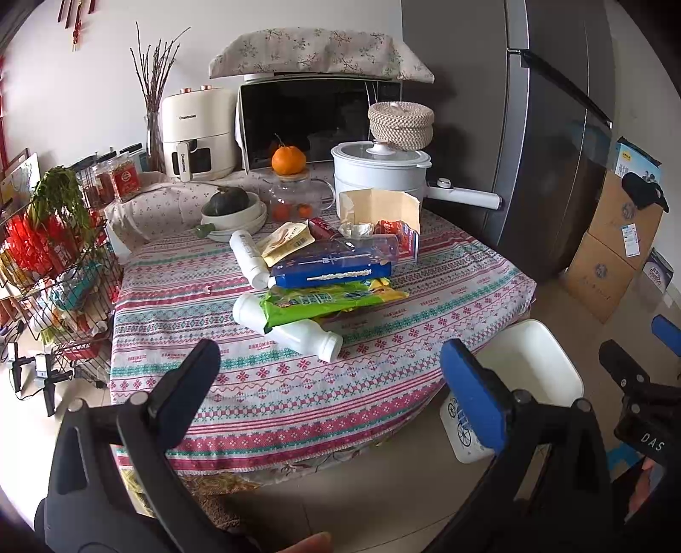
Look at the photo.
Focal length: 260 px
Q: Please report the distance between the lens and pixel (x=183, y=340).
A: 35.6 centimetres
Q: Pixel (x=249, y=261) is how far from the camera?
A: 45.5 centimetres
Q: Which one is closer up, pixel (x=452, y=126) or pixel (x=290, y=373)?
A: pixel (x=290, y=373)
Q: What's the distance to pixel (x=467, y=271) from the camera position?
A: 48.2 centimetres
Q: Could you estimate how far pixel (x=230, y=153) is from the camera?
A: 70.6 centimetres
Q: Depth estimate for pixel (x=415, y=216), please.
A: 47.9 centimetres
